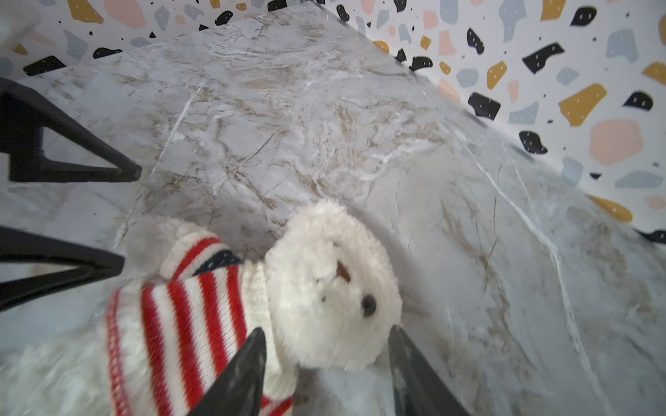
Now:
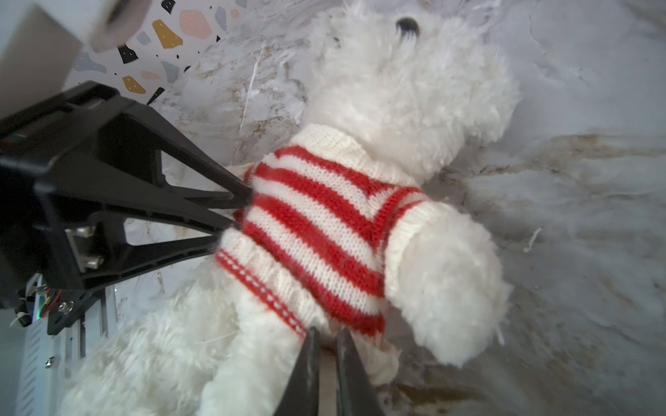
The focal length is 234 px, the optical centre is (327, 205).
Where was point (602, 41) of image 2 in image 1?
[424, 224]
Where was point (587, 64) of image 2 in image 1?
[413, 237]
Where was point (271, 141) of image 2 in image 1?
[182, 203]
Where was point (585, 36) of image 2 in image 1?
[418, 216]
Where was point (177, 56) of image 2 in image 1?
[90, 33]
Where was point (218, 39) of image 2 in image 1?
[152, 35]
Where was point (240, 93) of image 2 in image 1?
[162, 129]
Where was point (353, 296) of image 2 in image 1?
out of view
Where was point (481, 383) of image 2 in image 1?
out of view
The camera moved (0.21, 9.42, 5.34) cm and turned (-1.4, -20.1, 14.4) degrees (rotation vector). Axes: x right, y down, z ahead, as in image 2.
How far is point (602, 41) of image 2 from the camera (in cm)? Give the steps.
In image 1: (424, 224)
Lens distortion: small, but non-square pixels can throw off triangulation
Estimated depth ≈ 18.7 cm
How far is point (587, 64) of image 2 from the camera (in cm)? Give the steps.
In image 1: (413, 237)
Lens distortion: small, but non-square pixels can throw off triangulation
Estimated depth ≈ 18.3 cm
